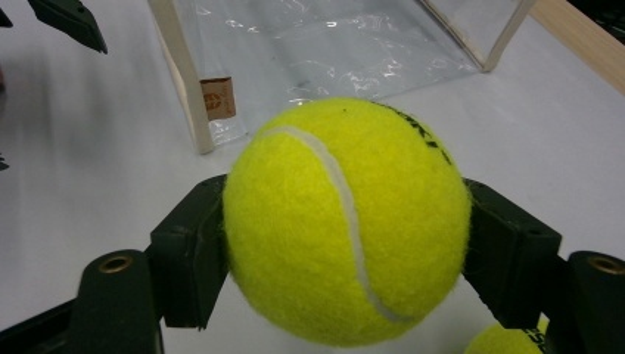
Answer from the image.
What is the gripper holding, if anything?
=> A yellow tennis ball
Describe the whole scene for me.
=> A fuzzy yellow tennis ball with a white seam is held between two dark gripper fingers. Behind it is a clear plastic bag or case with cream-coloured edging and a small brown tag, resting on a pale surface. Part of another yellow ball shows at the bottom right.
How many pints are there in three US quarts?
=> There are six pints in three US quarts.
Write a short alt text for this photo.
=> A robot gripper holds a bright yellow tennis ball above a pale surface.
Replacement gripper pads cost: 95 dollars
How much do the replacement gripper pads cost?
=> The replacement gripper pads cost 95 dollars.
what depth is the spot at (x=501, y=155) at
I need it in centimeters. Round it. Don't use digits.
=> Twenty-three centimetres.
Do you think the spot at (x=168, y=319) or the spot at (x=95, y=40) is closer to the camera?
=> The spot at (x=168, y=319).
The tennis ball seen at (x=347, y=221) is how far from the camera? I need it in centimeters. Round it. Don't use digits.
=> Six centimetres.
